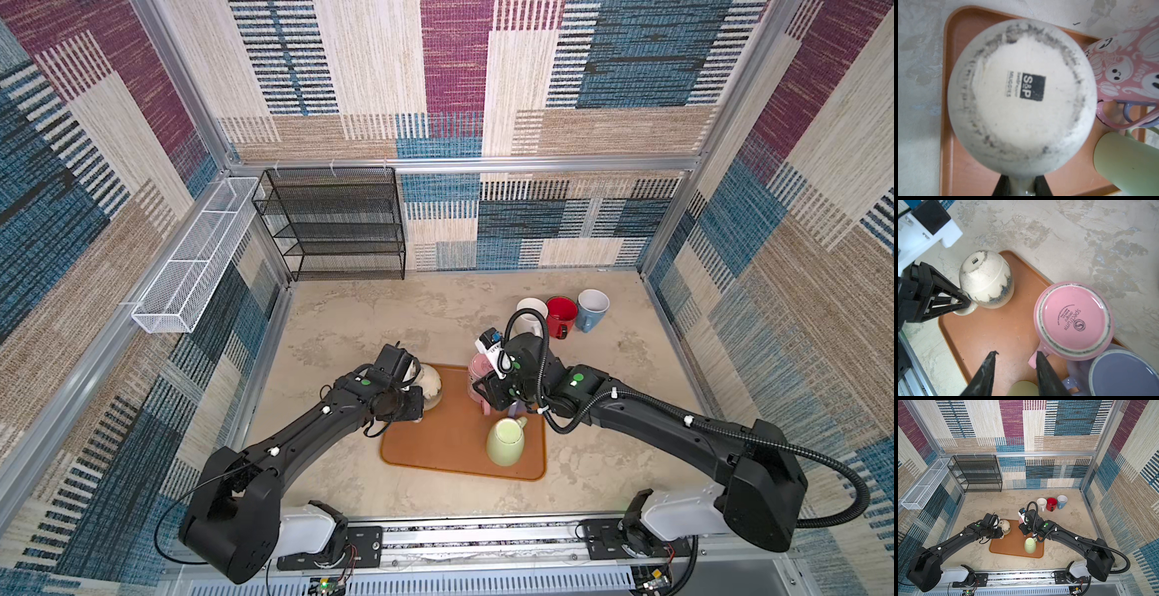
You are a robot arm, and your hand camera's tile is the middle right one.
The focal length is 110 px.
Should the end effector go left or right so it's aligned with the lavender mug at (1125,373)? right
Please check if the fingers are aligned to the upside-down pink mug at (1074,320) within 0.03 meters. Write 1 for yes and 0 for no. 0
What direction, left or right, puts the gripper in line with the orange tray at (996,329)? left
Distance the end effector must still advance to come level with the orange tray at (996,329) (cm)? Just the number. 13.7
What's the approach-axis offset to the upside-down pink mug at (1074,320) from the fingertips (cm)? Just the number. 3.8
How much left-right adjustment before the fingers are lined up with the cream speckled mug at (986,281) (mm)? 47 to the left
